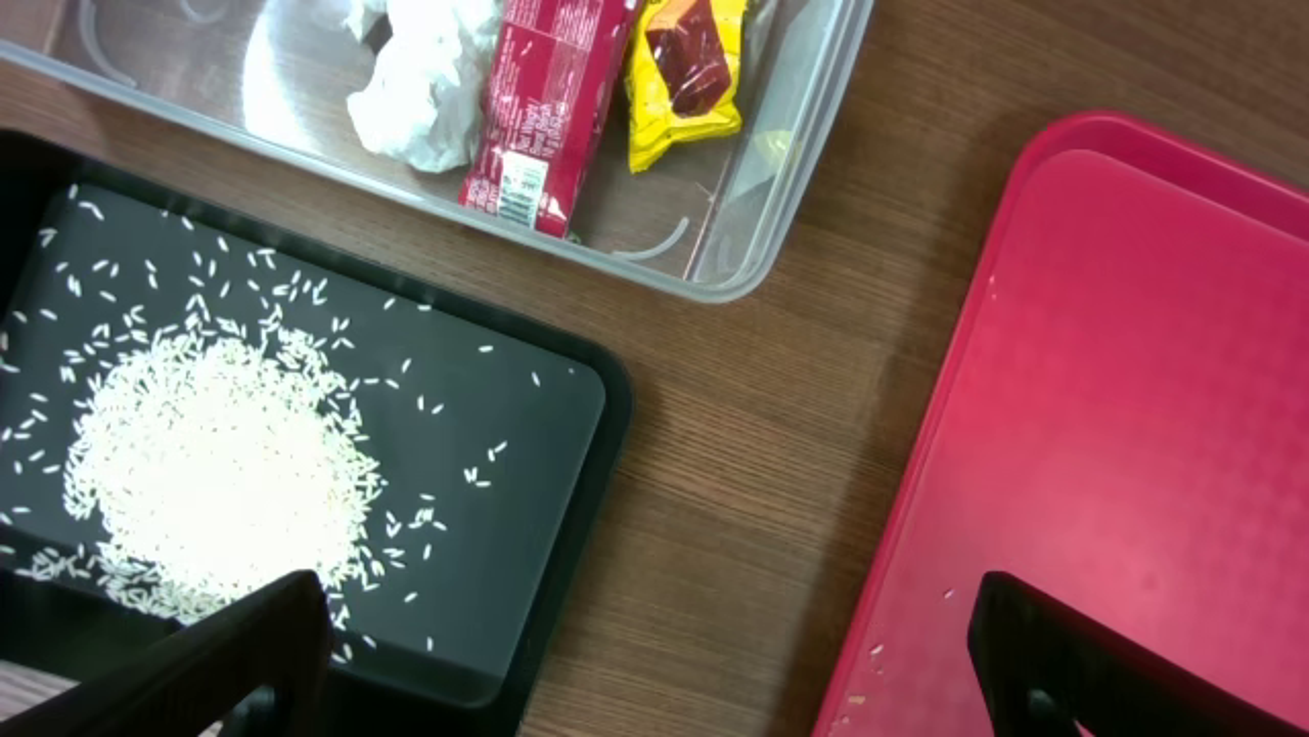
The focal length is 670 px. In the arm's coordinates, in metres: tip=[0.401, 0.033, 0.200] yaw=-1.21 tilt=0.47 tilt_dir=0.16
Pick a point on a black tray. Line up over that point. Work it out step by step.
Black tray: at (70, 635)
Going straight down, the gripper lands at: (608, 446)
Error right in the image ≈ -0.223 m
Error up in the image ≈ -0.078 m
Image right, in the arm's axes = (cos(yaw), sin(yaw)) = (cos(-1.21), sin(-1.21)) = (0.353, -0.936)
Image up, in the arm's axes = (-sin(yaw), cos(yaw)) = (0.936, 0.353)
Move = error right · image right + error up · image up = -0.223 · (0.353, -0.936) + (-0.078) · (0.936, 0.353) = (-0.152, 0.181) m
Target = tip + move = (0.401, 0.033) + (-0.152, 0.181) = (0.249, 0.214) m
Distance to move = √((-0.152)² + 0.181²) = 0.236 m
Lined up before the move (within 0.02 m)? 0.236 ≥ 0.02, so no
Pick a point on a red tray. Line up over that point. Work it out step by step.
Red tray: at (1107, 478)
Going straight down, the gripper lands at: (608, 446)
Error right in the image ≈ 0.249 m
Error up in the image ≈ -0.017 m
Image right, in the arm's axes = (cos(yaw), sin(yaw)) = (cos(-1.21), sin(-1.21)) = (0.353, -0.936)
Image up, in the arm's axes = (-sin(yaw), cos(yaw)) = (0.936, 0.353)
Move = error right · image right + error up · image up = 0.249 · (0.353, -0.936) + (-0.017) · (0.936, 0.353) = (0.072, -0.239) m
Target = tip + move = (0.401, 0.033) + (0.072, -0.239) = (0.473, -0.206) m
Distance to move = √(0.072² + (-0.239)²) = 0.250 m
Lined up before the move (within 0.02 m)? 0.250 ≥ 0.02, so no
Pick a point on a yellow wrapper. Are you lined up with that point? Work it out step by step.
Yellow wrapper: at (684, 68)
Going straight down, the gripper lands at: (608, 446)
Error right in the image ≈ 0.027 m
Error up in the image ≈ 0.153 m
Image right, in the arm's axes = (cos(yaw), sin(yaw)) = (cos(-1.21), sin(-1.21)) = (0.353, -0.936)
Image up, in the arm's axes = (-sin(yaw), cos(yaw)) = (0.936, 0.353)
Move = error right · image right + error up · image up = 0.027 · (0.353, -0.936) + 0.153 · (0.936, 0.353) = (0.153, 0.029) m
Target = tip + move = (0.401, 0.033) + (0.153, 0.029) = (0.554, 0.062) m
Distance to move = √(0.153² + 0.029²) = 0.156 m
Lined up (within 0.02 m)? 0.156 ≥ 0.02, so no
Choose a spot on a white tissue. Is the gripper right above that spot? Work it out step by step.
White tissue: at (416, 113)
Going straight down, the gripper lands at: (608, 446)
Error right in the image ≈ -0.073 m
Error up in the image ≈ 0.126 m
Image right, in the arm's axes = (cos(yaw), sin(yaw)) = (cos(-1.21), sin(-1.21)) = (0.353, -0.936)
Image up, in the arm's axes = (-sin(yaw), cos(yaw)) = (0.936, 0.353)
Move = error right · image right + error up · image up = -0.073 · (0.353, -0.936) + 0.126 · (0.936, 0.353) = (0.092, 0.113) m
Target = tip + move = (0.401, 0.033) + (0.092, 0.113) = (0.493, 0.146) m
Distance to move = √(0.092² + 0.113²) = 0.146 m
Lined up (within 0.02 m)? 0.146 ≥ 0.02, so no
